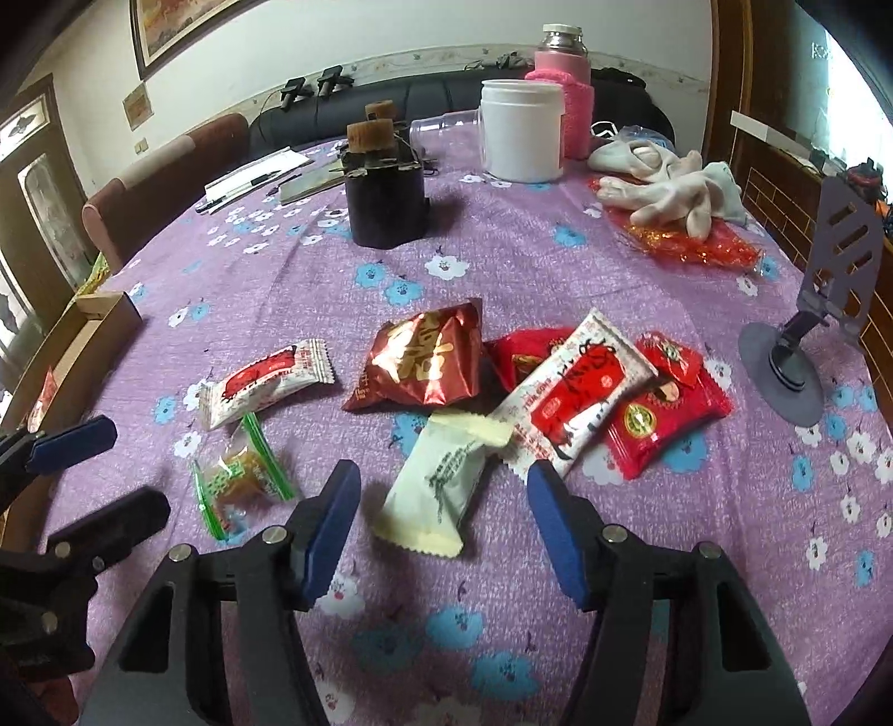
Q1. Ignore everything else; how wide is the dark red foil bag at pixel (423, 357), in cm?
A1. I'd say 4.8 centimeters.

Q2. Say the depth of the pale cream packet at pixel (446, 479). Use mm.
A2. 111 millimeters.

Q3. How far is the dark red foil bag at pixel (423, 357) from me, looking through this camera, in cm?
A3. Roughly 13.4 centimeters.

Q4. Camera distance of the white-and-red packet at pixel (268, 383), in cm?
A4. 14.7 centimeters or so.

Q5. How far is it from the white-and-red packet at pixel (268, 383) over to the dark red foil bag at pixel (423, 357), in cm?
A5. About 7.7 centimeters, straight-line.

